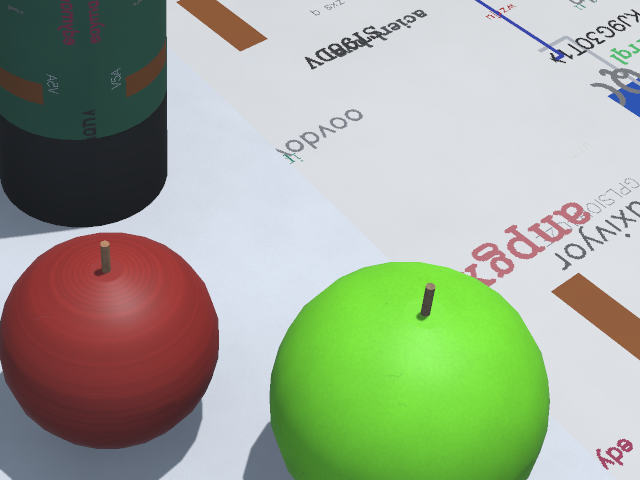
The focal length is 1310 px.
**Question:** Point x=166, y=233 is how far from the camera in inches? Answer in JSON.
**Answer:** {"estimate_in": 17.9}

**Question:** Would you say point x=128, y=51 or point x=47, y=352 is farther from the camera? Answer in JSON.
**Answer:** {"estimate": "point x=128, y=51"}

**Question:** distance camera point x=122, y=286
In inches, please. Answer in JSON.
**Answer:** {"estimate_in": 14.1}

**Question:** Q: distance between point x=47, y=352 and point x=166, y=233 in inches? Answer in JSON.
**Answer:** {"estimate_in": 4.3}

